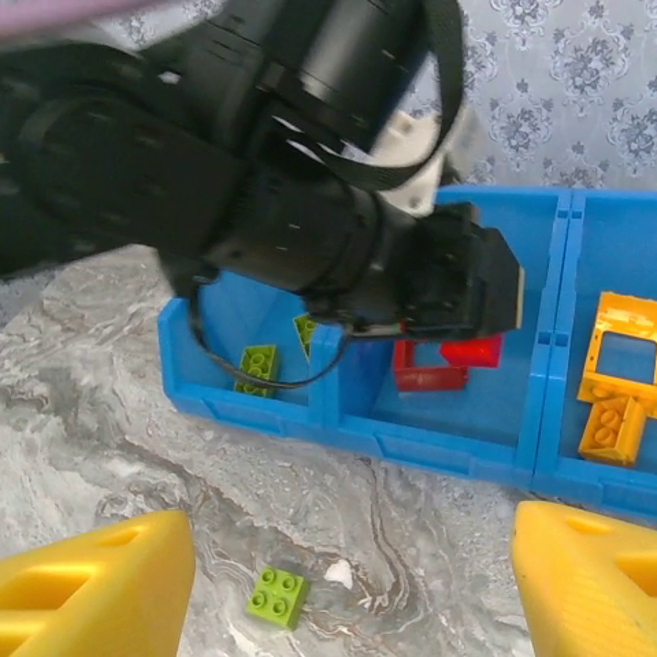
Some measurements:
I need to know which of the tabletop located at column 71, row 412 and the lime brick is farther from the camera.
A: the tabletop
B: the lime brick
A
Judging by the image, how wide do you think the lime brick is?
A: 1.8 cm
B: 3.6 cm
B
